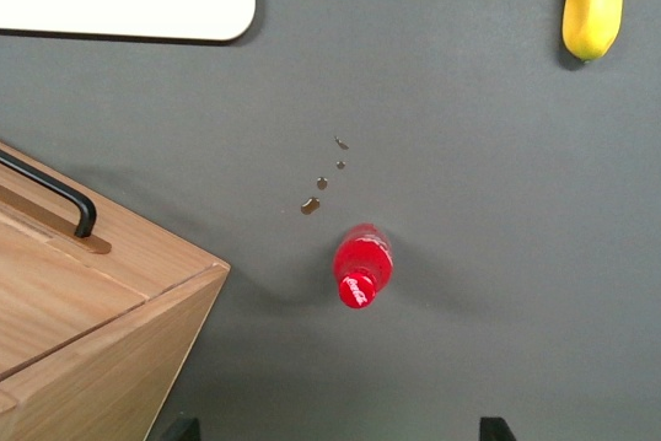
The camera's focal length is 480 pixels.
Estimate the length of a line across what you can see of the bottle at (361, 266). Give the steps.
Physical span ≈ 5.1 cm
Endpoints: (333, 266), (392, 266)
Span in pixels = 392 - 333 = 59 px
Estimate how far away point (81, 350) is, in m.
0.262
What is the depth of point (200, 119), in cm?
49.4
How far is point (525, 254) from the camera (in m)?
0.521
